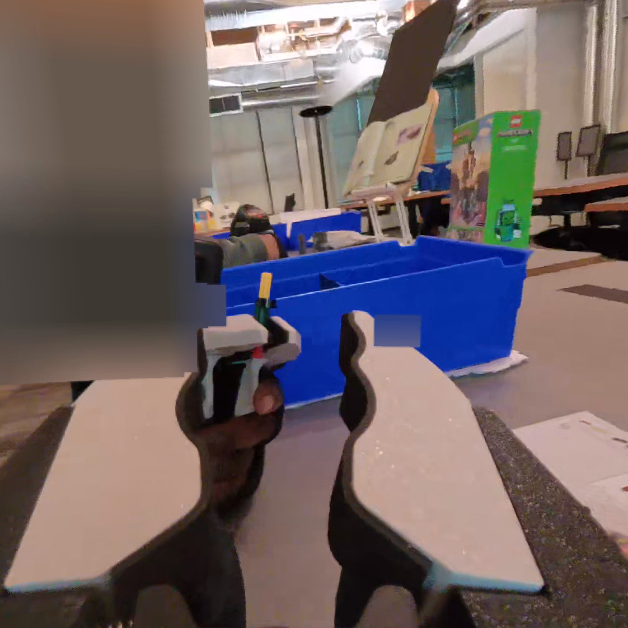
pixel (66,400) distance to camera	252.2 cm
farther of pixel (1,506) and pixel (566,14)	pixel (566,14)
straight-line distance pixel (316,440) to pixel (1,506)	29.3 cm
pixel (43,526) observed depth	6.2 cm
